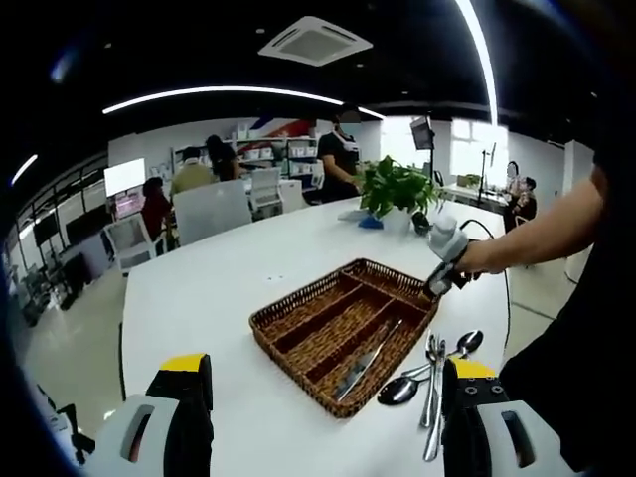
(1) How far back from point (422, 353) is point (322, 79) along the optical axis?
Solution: 2.85 m.
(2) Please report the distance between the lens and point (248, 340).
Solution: 0.37 m.
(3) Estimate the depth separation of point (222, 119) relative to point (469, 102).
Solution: 1.05 m.
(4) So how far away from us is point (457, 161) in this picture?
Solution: 4.14 m.
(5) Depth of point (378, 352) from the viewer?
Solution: 0.34 m.
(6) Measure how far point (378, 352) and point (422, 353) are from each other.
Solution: 0.09 m.
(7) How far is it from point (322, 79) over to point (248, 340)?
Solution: 4.78 m.
